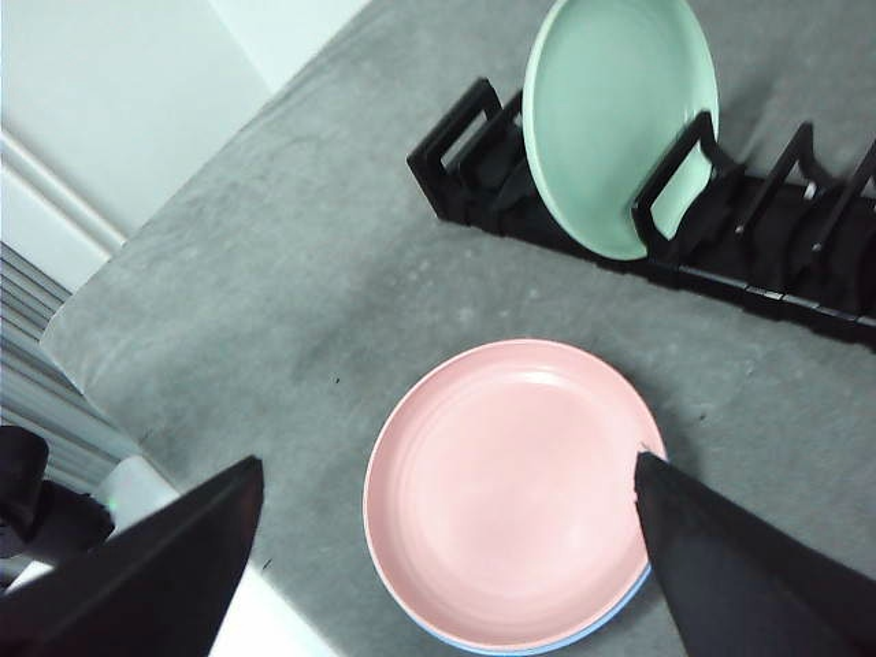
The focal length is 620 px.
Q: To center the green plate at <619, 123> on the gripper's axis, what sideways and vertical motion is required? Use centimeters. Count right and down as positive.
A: 12.7, -4.6
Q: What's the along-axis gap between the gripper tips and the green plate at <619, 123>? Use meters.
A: 0.380
